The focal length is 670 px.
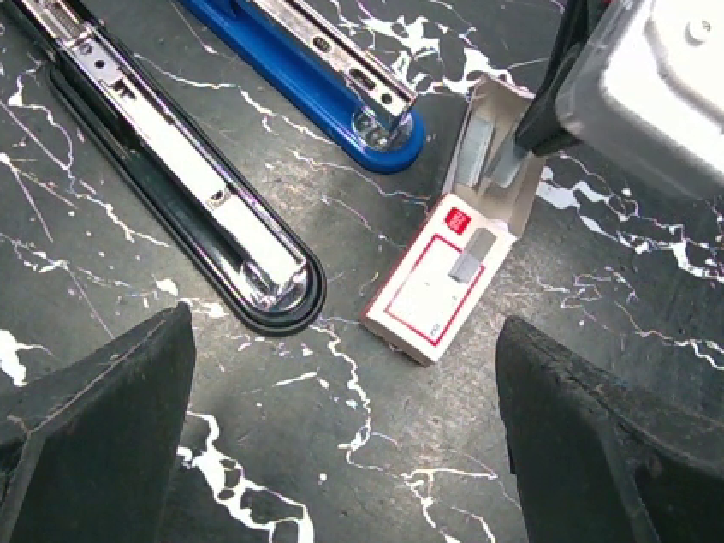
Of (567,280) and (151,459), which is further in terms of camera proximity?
(567,280)

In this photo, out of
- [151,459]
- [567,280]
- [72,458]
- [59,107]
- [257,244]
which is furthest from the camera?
[567,280]

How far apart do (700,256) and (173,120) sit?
25.8 centimetres

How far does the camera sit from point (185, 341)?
0.144m

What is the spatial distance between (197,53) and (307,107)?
5.7 cm

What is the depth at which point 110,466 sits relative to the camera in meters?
0.100

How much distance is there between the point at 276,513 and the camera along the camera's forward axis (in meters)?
0.272

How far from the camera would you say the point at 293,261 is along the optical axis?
262 millimetres

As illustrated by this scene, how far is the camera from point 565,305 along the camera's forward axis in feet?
1.032

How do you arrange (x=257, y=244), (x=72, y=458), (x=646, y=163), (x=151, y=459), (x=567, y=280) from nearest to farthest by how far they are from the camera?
(x=72, y=458) < (x=151, y=459) < (x=646, y=163) < (x=257, y=244) < (x=567, y=280)

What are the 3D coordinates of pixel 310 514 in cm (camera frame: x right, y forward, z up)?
(-2.1, 27.5, -9.8)

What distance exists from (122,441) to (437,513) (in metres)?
0.206

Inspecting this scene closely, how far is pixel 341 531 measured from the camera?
10.85 inches

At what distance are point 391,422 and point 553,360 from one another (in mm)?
182

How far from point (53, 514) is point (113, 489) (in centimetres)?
2.0

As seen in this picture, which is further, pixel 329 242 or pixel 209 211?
pixel 329 242

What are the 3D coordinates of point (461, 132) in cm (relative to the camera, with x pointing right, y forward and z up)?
(4.8, 32.1, 6.7)

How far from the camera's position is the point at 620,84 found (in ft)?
0.438

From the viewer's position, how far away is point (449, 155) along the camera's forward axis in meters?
0.319

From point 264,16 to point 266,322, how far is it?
134 mm

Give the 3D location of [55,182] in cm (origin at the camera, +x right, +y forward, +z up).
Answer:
(-13.1, 28.2, 3.8)

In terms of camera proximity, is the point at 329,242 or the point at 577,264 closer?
the point at 329,242

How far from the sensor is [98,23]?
276mm
